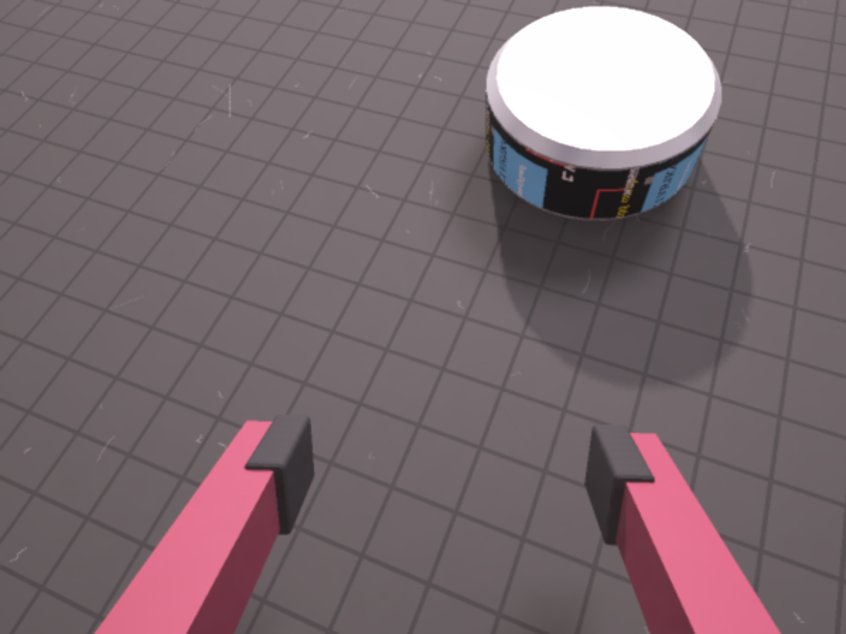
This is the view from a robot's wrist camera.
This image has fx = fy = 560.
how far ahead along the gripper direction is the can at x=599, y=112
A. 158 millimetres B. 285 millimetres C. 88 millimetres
C
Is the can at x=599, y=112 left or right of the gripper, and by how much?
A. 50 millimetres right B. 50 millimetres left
A
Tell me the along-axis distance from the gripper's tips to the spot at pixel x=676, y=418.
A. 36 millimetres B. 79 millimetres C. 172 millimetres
A
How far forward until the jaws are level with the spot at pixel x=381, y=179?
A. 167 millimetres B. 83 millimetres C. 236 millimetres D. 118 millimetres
D
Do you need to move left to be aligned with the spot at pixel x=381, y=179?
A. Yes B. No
A
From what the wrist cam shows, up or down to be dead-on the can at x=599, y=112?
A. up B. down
A
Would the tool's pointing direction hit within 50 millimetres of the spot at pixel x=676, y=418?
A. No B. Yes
A
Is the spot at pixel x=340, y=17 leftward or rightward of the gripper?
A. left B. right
A
